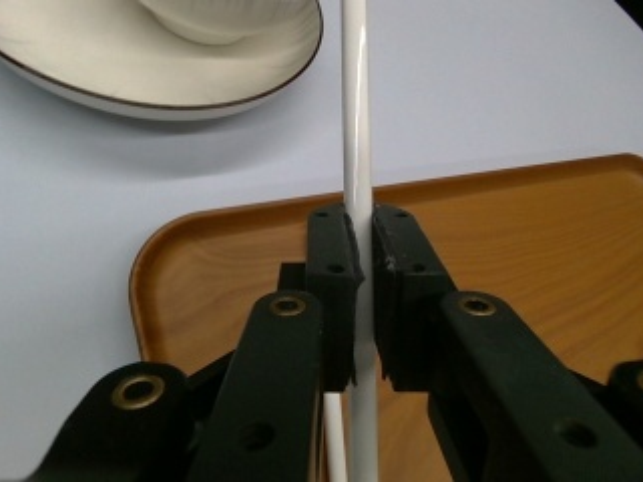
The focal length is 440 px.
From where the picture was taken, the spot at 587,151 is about 32.2 centimeters away.
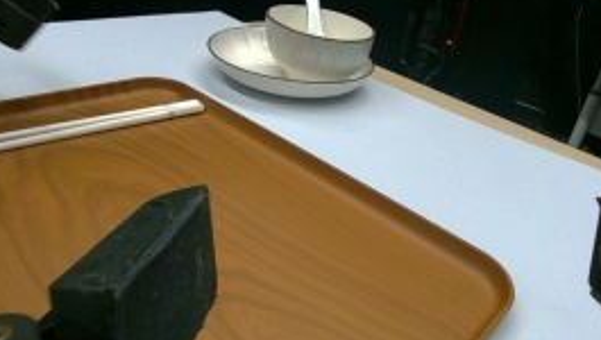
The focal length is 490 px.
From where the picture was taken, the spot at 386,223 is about 33.5 centimeters away.
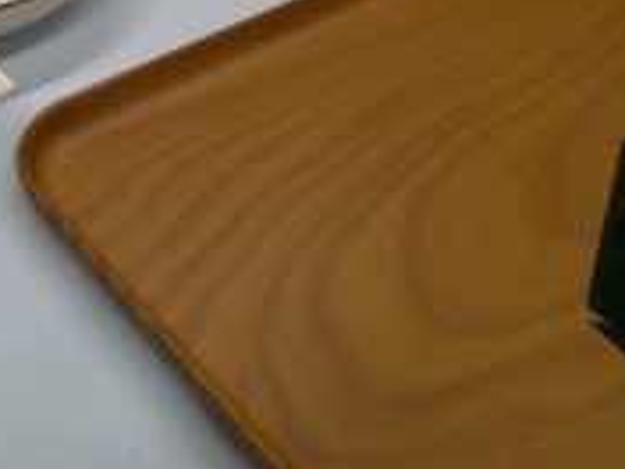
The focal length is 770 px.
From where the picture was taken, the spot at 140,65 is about 27.3 centimeters away.
